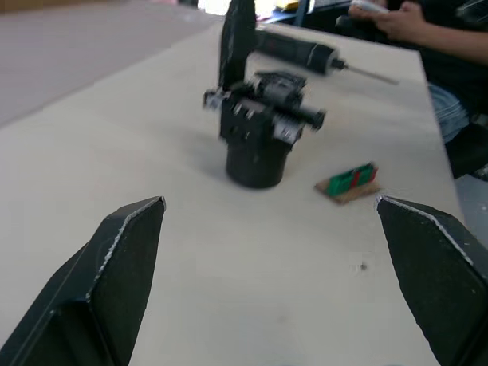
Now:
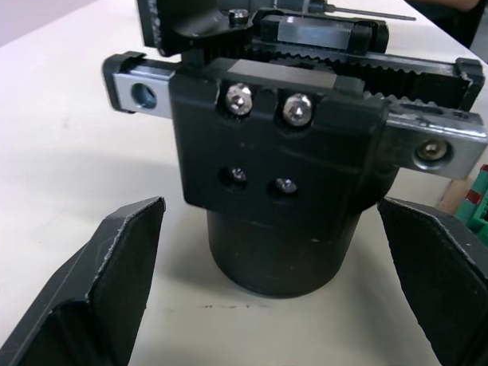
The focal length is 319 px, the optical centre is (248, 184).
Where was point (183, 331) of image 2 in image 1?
[214, 193]
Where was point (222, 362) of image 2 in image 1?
[225, 204]
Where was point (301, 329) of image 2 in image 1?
[256, 203]
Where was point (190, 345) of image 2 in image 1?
[215, 197]
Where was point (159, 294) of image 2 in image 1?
[208, 182]
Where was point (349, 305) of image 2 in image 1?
[278, 201]
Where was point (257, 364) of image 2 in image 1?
[237, 207]
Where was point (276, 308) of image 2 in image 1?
[249, 196]
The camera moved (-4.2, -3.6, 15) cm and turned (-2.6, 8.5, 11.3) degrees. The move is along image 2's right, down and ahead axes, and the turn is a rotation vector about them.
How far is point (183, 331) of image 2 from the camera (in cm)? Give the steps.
Same point in image 1: (214, 193)
Lens distortion: small
Corrected for the turn = (214, 193) rotated by (2.6, -8.5, -11.3) degrees = (166, 190)
Parallax in y = 190 - 331 = -141 px
Pixels from centre = 190 - 184 = 6 px
Depth = (focal length * move down - pixels from centre * move ahead) / parallax = (319 * (-3.6) - 6 * 15) / (-141) = (-1148.4 - 90) / (-141) = -1238.4 / (-141) = 8.8 cm
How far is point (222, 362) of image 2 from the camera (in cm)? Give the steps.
Same point in image 1: (225, 204)
Lens distortion: small
Corrected for the turn = (225, 204) rotated by (2.6, -8.5, -11.3) degrees = (180, 199)
Parallax in y = 199 - 362 = -163 px
Pixels from centre = 199 - 184 = 15 px
Depth = (focal length * move down - pixels from centre * move ahead) / parallax = (319 * (-3.6) - 15 * 15) / (-163) = (-1148.4 - 225) / (-163) = -1373.4 / (-163) = 8.4 cm
